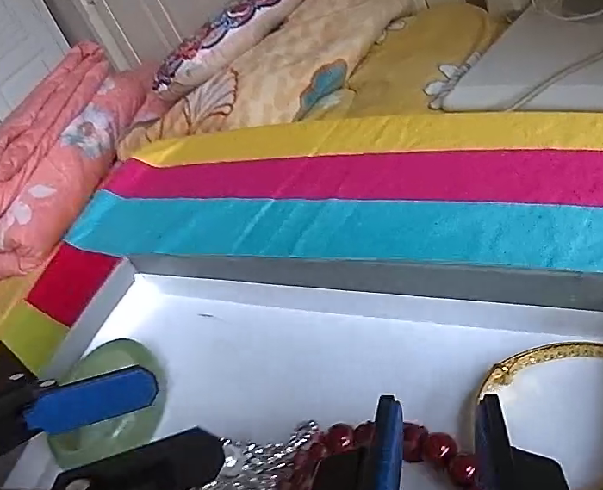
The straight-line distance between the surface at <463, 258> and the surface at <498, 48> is 58.5 cm.
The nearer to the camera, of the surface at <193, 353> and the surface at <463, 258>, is the surface at <463, 258>.
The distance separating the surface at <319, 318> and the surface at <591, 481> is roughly 13.4 cm.
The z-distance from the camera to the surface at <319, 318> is 23.1 cm.
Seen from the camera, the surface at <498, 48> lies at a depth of 68.7 cm.
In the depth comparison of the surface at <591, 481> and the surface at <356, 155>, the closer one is the surface at <591, 481>.
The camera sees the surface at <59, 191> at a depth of 105.8 cm.
